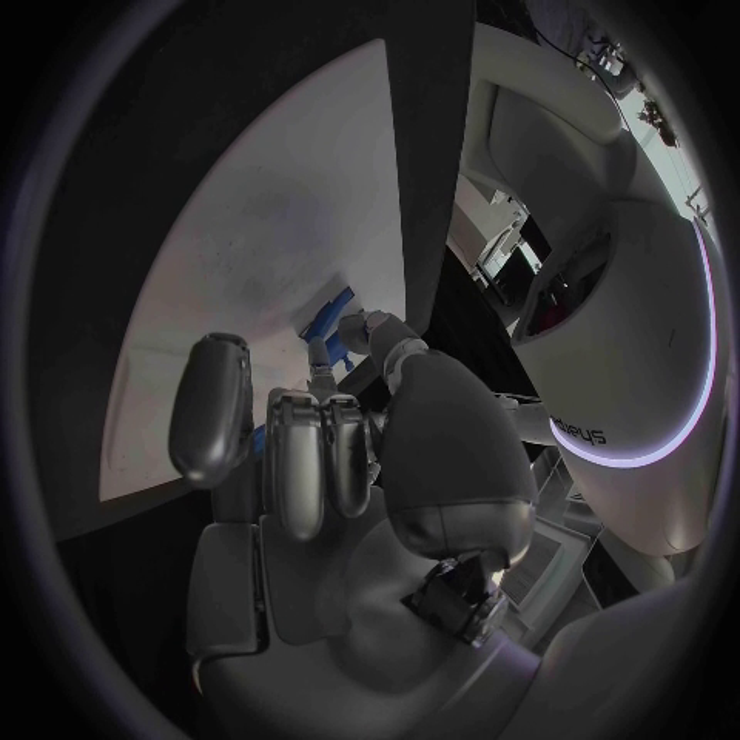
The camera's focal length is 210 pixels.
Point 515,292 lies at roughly 1.252m from the camera.
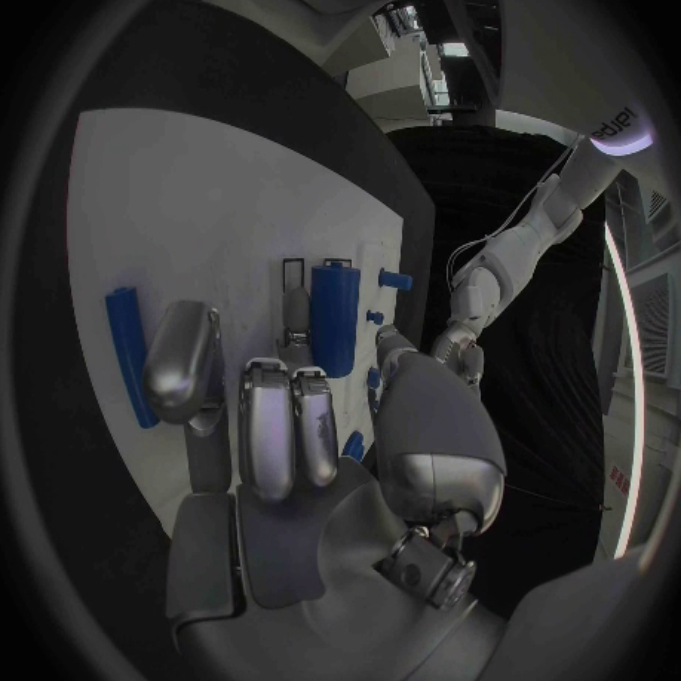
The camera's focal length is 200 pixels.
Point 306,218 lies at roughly 0.140m from the camera.
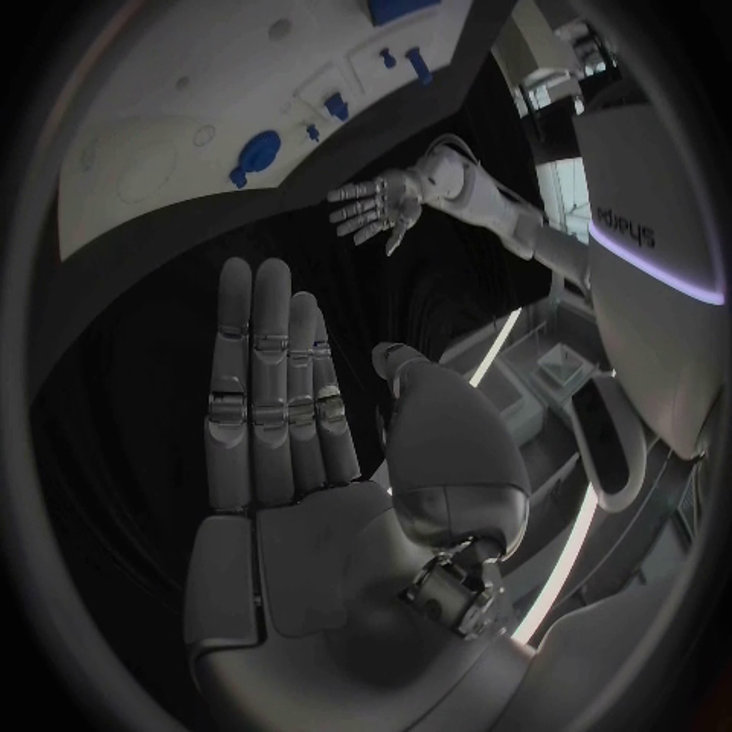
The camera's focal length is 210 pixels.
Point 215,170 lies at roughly 0.167m from the camera.
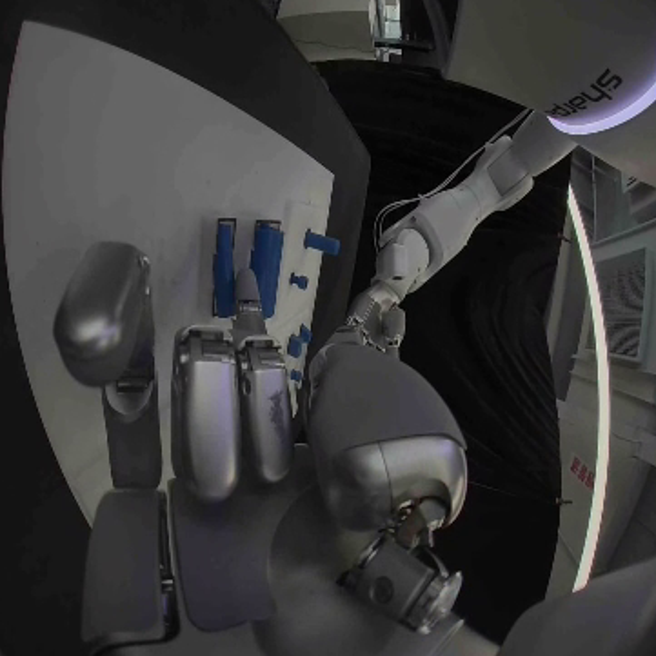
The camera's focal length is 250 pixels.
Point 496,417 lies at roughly 0.917m from the camera.
